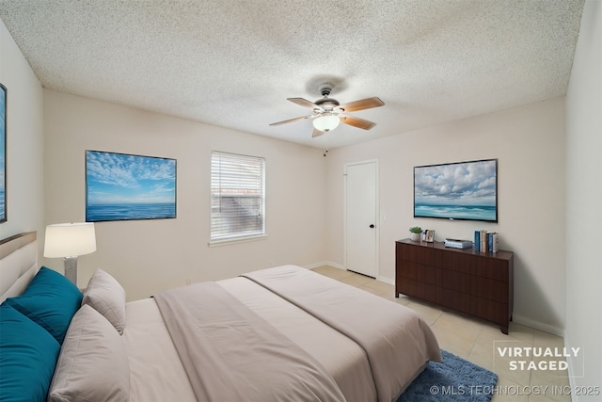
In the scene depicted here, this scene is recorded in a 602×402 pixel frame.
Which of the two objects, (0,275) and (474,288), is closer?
(0,275)

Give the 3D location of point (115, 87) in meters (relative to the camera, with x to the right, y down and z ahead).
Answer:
(-1.80, -1.10, 2.36)

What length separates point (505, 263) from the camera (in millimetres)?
2535

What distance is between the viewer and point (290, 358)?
1261mm

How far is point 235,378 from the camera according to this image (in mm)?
1119

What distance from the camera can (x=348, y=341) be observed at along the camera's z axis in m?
1.46

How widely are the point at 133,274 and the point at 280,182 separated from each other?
98.4 inches

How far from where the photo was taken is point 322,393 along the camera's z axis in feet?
3.64

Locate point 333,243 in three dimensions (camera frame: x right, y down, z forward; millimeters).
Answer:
(673, 877, 5031)

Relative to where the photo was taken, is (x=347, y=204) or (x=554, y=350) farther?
(x=347, y=204)

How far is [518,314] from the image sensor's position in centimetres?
277

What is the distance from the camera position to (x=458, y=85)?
2.26m

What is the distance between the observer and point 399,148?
12.7ft

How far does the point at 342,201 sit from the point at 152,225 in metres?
3.24

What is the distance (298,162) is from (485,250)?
3118 millimetres

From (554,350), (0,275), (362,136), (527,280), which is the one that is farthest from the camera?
(362,136)

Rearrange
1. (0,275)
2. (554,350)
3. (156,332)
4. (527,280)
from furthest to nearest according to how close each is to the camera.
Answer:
(527,280)
(554,350)
(156,332)
(0,275)

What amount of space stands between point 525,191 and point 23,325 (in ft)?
13.6

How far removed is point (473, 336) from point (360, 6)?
10.2 feet

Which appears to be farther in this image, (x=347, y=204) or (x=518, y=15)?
(x=347, y=204)

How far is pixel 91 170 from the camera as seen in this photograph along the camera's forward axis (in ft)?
8.61

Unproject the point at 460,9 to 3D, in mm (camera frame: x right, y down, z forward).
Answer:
(913, -1093, 1390)

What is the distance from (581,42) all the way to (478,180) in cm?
180
